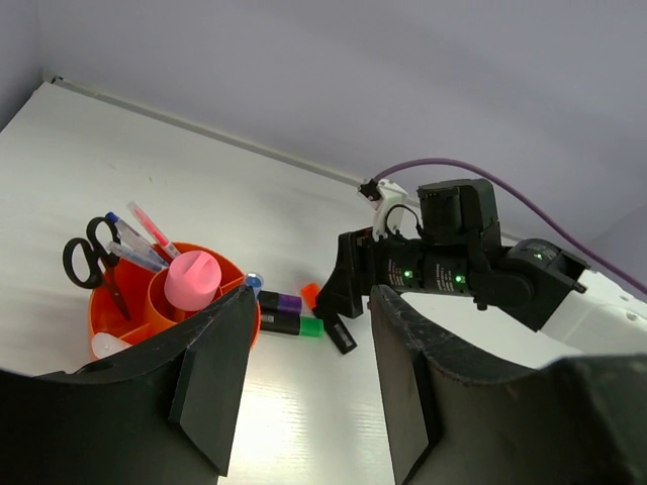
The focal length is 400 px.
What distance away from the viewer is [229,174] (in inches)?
24.83

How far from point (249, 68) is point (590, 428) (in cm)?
68.9

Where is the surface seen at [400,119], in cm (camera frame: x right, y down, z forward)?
(13.4, -23.1, 70.9)

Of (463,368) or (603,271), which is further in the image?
(603,271)

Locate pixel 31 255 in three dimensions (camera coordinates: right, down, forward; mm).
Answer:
(-315, 7, 419)

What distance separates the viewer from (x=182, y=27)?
581 millimetres

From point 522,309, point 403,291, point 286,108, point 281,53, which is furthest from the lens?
point 286,108

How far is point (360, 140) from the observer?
74.1cm

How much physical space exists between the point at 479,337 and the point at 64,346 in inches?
22.50

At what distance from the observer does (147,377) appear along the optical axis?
0.213ft

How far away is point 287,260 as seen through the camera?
570 millimetres

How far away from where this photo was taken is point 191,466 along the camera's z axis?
84 millimetres

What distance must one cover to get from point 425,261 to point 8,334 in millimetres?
408

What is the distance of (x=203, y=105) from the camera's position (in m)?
0.679

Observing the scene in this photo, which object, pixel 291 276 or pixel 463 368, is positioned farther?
pixel 291 276

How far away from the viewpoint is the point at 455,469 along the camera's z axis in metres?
0.062

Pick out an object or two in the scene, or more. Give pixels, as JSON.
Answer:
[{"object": "thin purple cable", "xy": [446, 161]}]

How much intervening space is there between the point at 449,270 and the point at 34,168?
1.663 feet
